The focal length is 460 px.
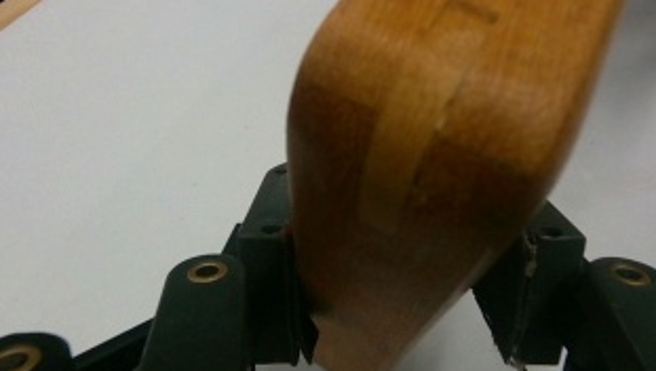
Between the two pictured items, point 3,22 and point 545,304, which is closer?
point 545,304

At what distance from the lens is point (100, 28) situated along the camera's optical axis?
29.3 cm

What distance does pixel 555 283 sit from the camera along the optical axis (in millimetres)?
70

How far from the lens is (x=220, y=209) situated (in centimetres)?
18.6

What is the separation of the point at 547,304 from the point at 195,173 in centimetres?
16.1

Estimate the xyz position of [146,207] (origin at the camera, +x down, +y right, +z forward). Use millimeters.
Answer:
(9, -76, 196)

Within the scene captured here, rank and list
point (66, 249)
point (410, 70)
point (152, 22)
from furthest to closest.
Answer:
1. point (152, 22)
2. point (66, 249)
3. point (410, 70)

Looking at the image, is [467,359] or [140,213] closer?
[467,359]

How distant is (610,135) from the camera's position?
167 millimetres

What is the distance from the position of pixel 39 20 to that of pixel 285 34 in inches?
7.54

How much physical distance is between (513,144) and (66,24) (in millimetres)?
341

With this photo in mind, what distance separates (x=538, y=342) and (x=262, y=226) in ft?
0.163

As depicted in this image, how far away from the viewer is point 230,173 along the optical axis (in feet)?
0.645

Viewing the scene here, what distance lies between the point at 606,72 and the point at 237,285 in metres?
0.186

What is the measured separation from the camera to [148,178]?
0.205 meters

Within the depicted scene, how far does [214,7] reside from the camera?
279 mm

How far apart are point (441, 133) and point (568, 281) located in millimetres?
44

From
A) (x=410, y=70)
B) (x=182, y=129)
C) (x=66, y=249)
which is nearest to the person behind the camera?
(x=410, y=70)

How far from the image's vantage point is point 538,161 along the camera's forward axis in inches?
1.66

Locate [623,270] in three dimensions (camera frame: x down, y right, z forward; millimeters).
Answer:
(13, 44, 67)

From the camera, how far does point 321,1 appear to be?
260 mm

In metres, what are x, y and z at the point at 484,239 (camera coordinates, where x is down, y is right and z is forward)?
(0.006, 0.017, 0.049)

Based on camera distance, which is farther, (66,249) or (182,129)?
(182,129)
